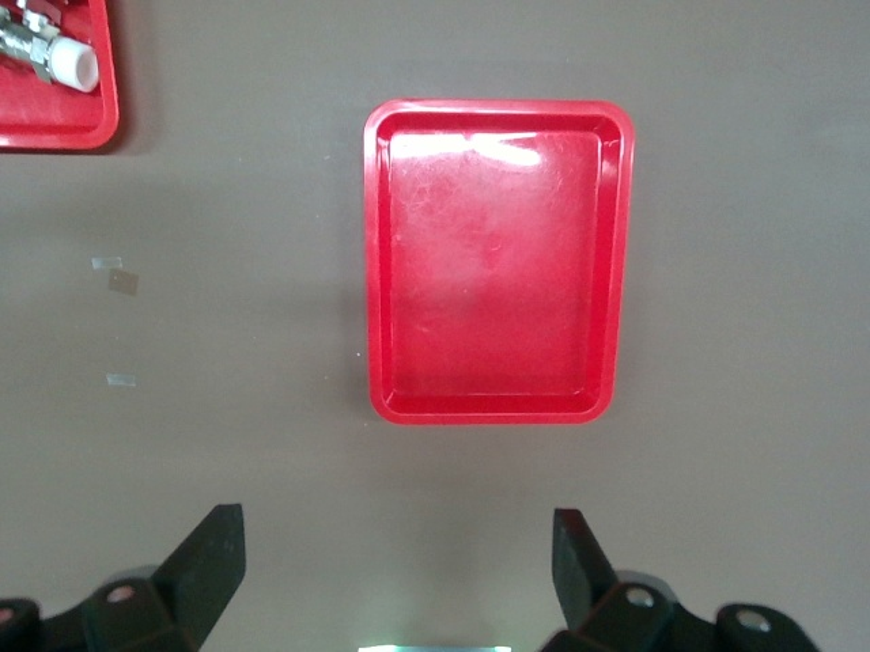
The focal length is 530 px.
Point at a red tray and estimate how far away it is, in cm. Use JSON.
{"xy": [496, 197], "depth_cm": 54.6}
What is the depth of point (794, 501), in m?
0.641
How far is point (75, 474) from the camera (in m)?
0.608
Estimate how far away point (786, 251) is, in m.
0.568
